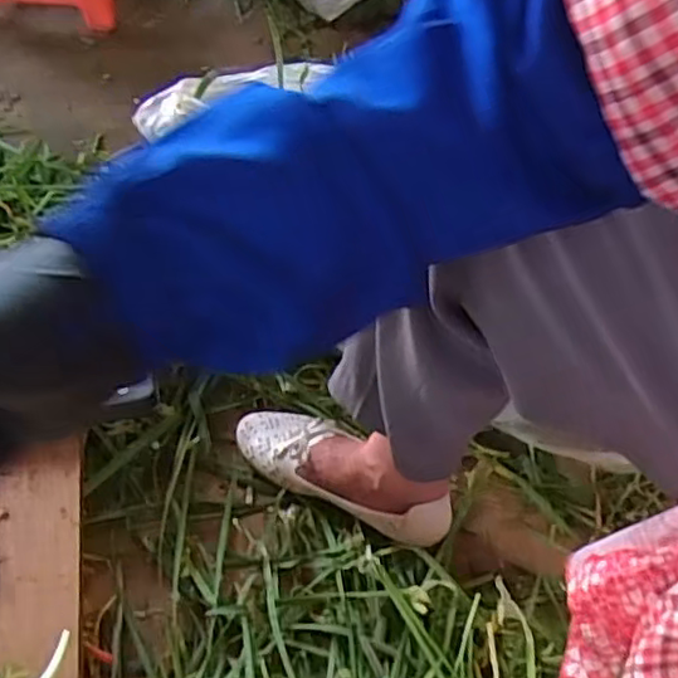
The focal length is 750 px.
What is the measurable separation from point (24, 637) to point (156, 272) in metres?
0.219

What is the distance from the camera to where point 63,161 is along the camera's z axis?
1.003m

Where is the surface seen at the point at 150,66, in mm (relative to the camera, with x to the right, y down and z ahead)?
(-302, -438, 1193)

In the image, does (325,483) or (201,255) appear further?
(325,483)

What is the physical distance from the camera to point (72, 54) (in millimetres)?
1217

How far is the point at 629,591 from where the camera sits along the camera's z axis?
18.04 inches

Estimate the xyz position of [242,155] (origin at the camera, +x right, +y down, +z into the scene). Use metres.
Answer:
(-0.033, -0.062, 0.251)

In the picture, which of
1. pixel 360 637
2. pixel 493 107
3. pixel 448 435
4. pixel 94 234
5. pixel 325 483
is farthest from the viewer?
pixel 325 483

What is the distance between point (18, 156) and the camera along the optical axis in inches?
37.43

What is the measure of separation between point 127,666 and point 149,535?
11.7 cm

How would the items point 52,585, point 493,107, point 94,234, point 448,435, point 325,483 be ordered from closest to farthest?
point 94,234 < point 493,107 < point 52,585 < point 448,435 < point 325,483

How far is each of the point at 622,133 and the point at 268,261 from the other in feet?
0.426

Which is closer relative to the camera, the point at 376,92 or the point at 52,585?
the point at 376,92

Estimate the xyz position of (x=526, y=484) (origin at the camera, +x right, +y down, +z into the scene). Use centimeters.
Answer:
(19.3, 15.0, 77.2)

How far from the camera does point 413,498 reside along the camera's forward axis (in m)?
0.671

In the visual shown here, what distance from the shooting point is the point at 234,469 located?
2.495ft

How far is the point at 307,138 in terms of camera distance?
25.6cm

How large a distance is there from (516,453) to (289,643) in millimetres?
305

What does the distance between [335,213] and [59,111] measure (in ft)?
3.200

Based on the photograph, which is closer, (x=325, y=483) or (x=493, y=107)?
(x=493, y=107)

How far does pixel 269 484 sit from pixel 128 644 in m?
0.194

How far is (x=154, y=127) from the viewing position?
2.628 ft

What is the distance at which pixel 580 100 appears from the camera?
0.263 m
